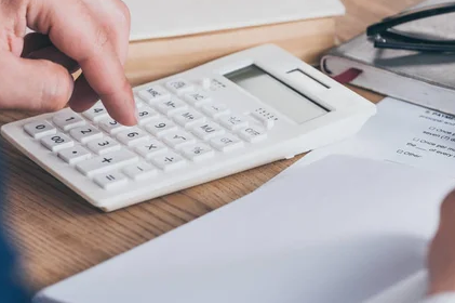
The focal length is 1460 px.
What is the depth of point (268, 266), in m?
0.623
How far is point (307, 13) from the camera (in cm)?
79.8
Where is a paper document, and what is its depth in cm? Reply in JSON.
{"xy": [414, 142], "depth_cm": 74.3}
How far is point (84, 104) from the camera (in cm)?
72.5
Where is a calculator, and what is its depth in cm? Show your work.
Pixel: (192, 129)
Opposite edges: (30, 158), (371, 103)
Span in the image = √((371 - 30)² + (158 - 103)²) = 345 px
Physical span ≈ 16.9 cm
Depth = focal length × physical span / span in the image = 1460 × 16.9 / 345 = 71.5 cm
